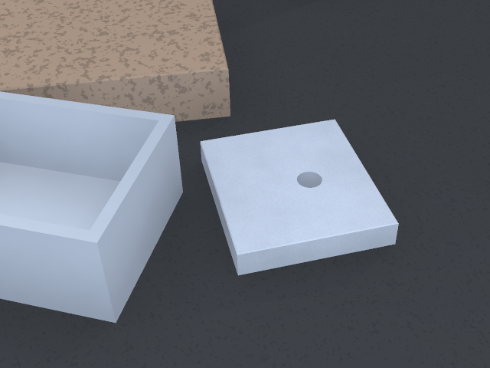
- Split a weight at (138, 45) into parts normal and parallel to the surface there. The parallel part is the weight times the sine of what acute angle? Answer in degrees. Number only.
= 0
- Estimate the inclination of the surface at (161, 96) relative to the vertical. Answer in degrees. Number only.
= 0
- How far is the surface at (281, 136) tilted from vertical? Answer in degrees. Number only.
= 90
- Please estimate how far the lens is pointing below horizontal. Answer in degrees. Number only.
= 40
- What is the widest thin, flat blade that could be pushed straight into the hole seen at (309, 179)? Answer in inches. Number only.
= 0.5
